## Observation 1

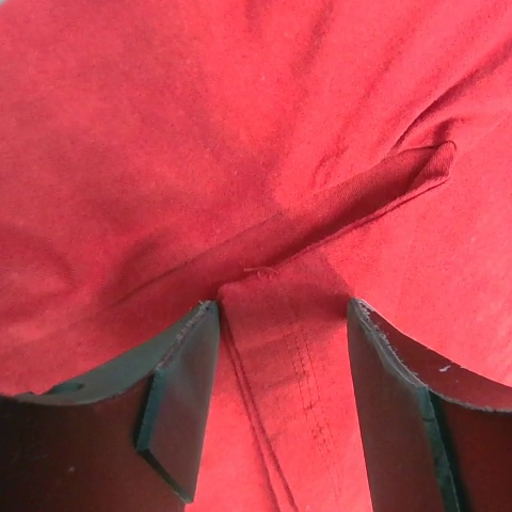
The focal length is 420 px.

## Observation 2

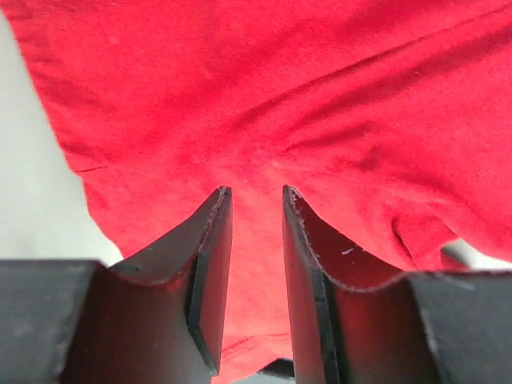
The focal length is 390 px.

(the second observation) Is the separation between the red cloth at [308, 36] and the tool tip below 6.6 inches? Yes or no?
yes
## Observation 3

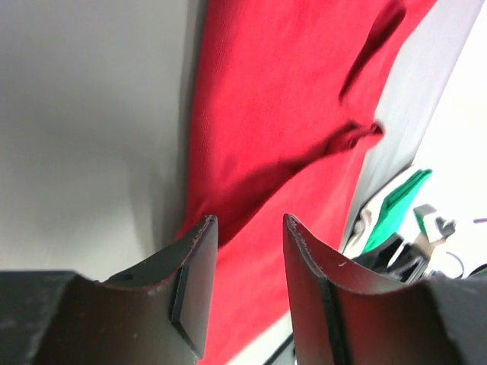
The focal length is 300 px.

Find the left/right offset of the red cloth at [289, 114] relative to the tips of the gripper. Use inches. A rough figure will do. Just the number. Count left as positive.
-1
